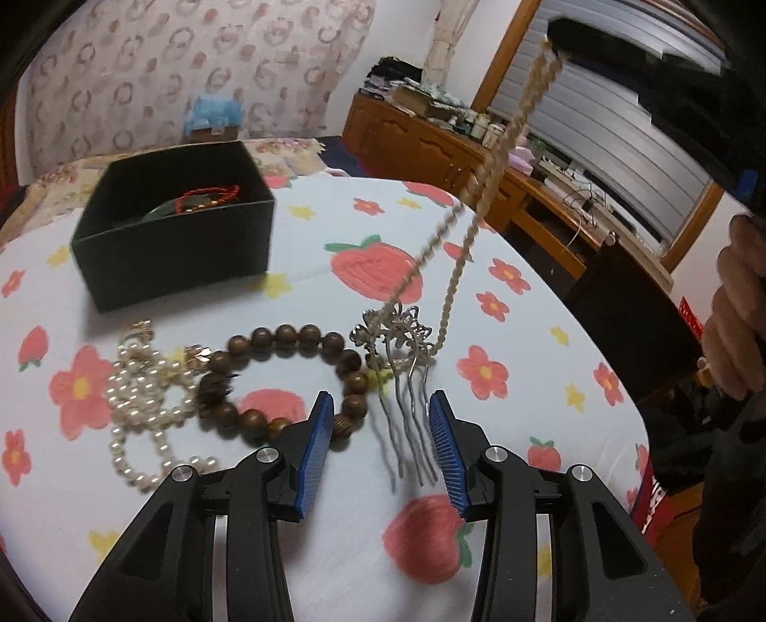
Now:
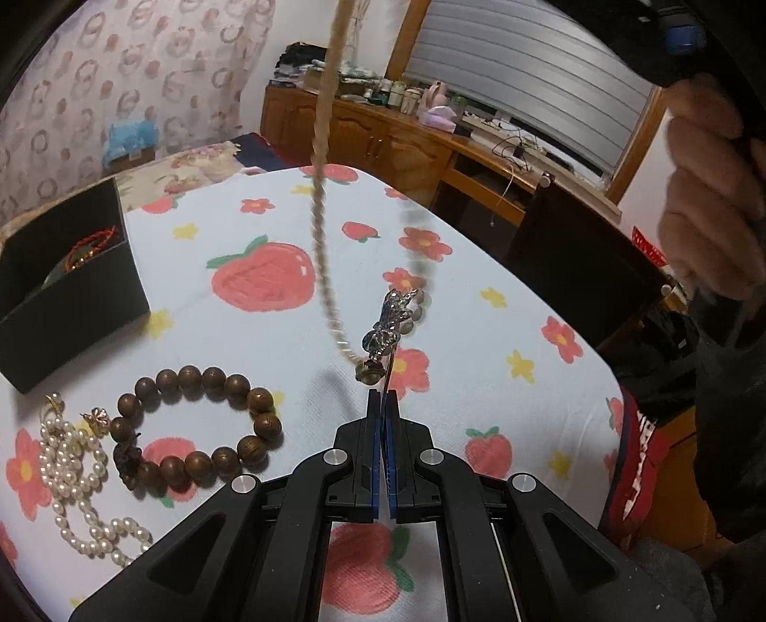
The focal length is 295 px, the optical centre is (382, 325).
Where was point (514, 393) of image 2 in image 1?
[567, 417]
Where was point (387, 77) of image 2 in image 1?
[472, 108]
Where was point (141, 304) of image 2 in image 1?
[261, 263]
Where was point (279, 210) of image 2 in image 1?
[388, 216]
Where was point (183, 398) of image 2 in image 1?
[297, 354]
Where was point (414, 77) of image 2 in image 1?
[498, 113]
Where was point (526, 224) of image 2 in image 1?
[585, 278]
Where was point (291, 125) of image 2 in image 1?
[374, 137]
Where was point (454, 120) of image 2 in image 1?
[531, 163]
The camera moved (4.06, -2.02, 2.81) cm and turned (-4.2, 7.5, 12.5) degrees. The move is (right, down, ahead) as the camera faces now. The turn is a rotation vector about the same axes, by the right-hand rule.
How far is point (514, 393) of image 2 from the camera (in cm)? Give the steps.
Same point in image 1: (567, 417)
Lens distortion: too large to triangulate
Estimated depth ≈ 19.5 cm
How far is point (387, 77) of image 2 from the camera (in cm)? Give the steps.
Same point in image 1: (472, 108)
Lens distortion: too large to triangulate
Estimated depth ≈ 136.1 cm
